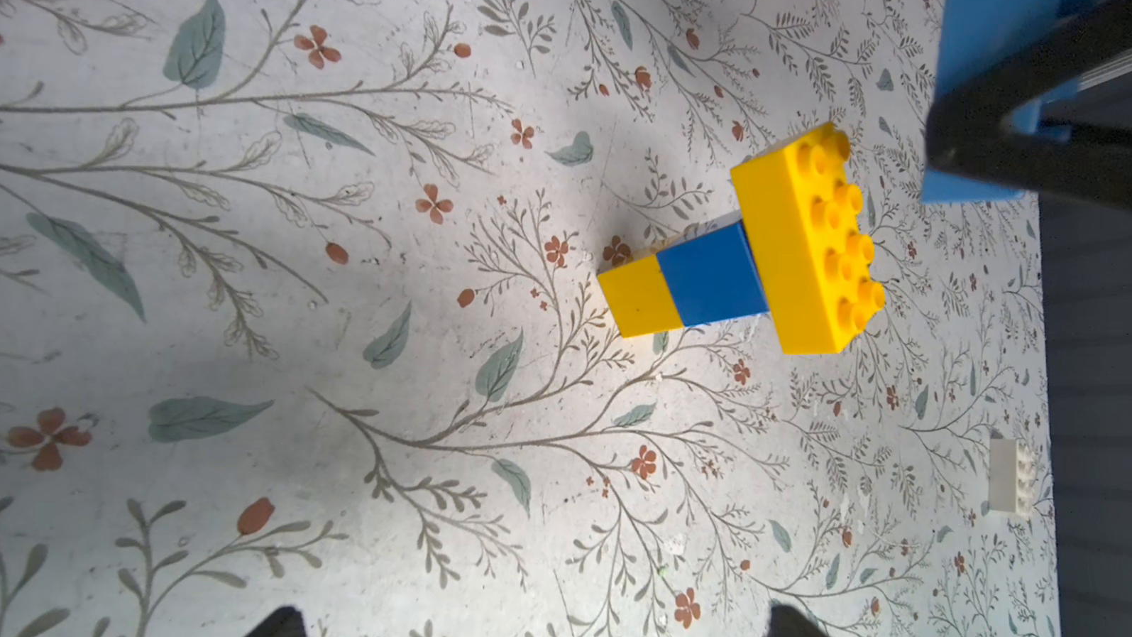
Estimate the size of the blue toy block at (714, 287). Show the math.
True span ≈ 3.1 cm
Edge pixels: (698, 236), (725, 320)
Span in pixels = √((725 − 698)² + (320 − 236)²) = 88 px
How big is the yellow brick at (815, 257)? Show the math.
True span ≈ 6.1 cm
Edge pixels: (786, 144), (840, 351)
Span in pixels = √((840 − 786)² + (351 − 144)²) = 214 px
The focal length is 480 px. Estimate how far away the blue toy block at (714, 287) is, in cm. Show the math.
Distance from the camera = focal length × true span / span in pixels = 480 × 3.1 / 88 = 16.9 cm
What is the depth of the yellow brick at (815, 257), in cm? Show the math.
Distance from the camera = focal length × true span / span in pixels = 480 × 6.1 / 214 = 13.7 cm
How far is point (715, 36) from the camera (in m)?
0.29
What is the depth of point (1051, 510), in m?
0.53
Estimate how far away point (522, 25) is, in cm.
21.5
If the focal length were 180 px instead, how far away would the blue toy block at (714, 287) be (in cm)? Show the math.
Distance from the camera = focal length × true span / span in pixels = 180 × 3.1 / 88 = 6.3 cm
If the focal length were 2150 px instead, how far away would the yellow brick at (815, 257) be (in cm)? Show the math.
Distance from the camera = focal length × true span / span in pixels = 2150 × 6.1 / 214 = 61.3 cm
